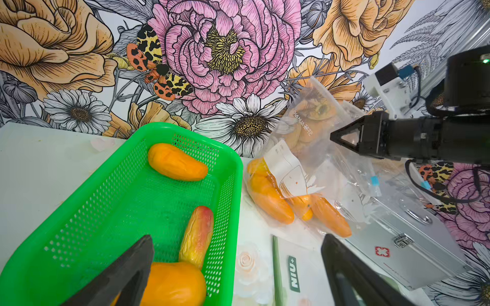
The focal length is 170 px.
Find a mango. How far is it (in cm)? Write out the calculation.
Location: (198, 234)
Endpoints: (185, 232), (210, 240)
Apparent span = √((210 − 185)² + (240 − 232)²) = 26 px
Actual span ≈ 5.4 cm
Distance = focal length × actual span ÷ apparent span = 170 × 5.4 ÷ 26 = 35.3 cm
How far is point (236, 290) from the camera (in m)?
0.332
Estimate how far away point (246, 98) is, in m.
0.496
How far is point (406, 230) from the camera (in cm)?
44.8
